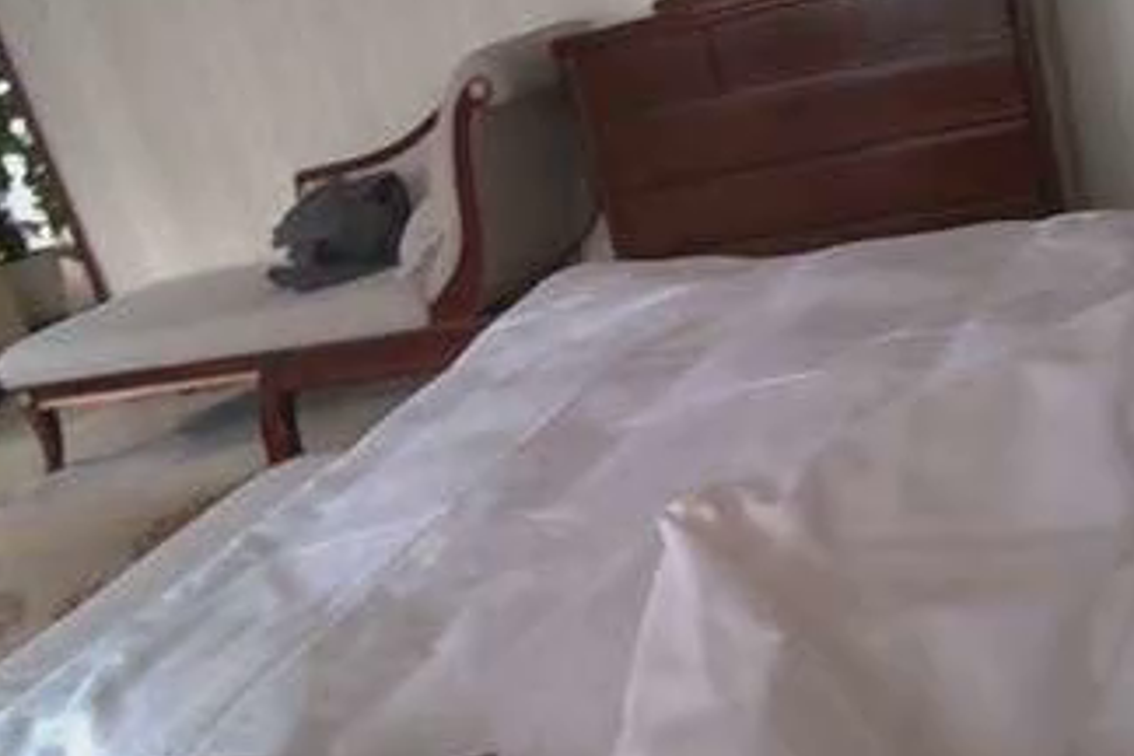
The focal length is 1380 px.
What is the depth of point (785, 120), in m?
3.286
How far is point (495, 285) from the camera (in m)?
3.458
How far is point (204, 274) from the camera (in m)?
4.396
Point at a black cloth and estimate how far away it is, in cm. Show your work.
Position in the image: (337, 232)
Edge pixels: (277, 248), (408, 210)
Size in the image = √((408 - 277)² + (248 - 210)²) = 136 px
Actual size ≈ 37.9 cm
Distance = focal length · actual size / size in the image = 1380 · 37.9 / 136 = 384.6 cm
